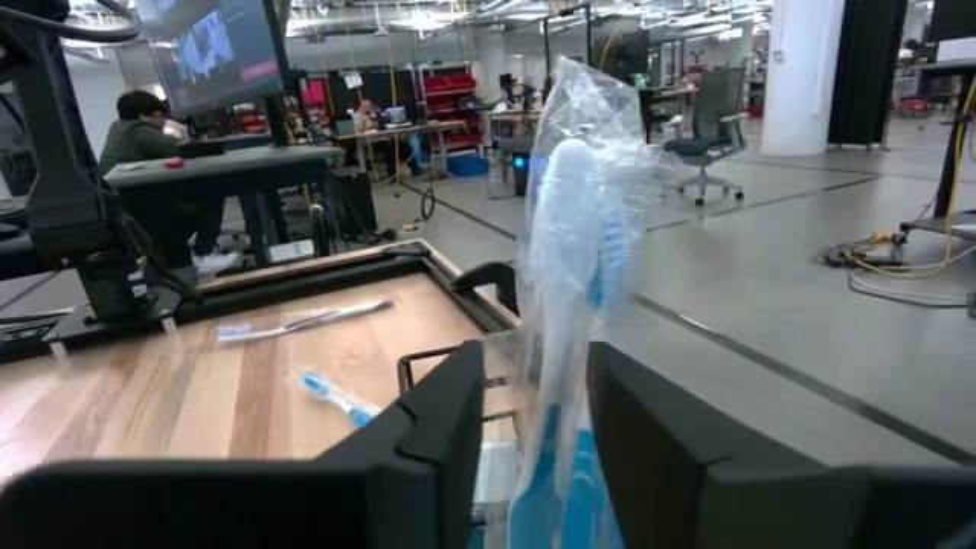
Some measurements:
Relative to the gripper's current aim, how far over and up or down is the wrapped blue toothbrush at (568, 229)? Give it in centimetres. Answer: 0.6 centimetres right, 2.9 centimetres up
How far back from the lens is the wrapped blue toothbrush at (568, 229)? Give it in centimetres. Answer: 10.2 centimetres
